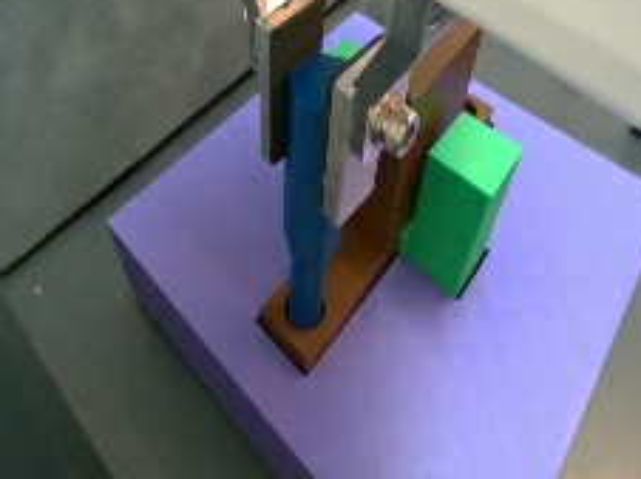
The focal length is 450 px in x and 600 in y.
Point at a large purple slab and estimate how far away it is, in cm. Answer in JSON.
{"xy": [429, 443], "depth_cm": 18.7}
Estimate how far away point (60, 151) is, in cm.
31.9
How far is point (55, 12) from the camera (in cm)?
31.6
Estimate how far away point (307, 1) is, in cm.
12.6
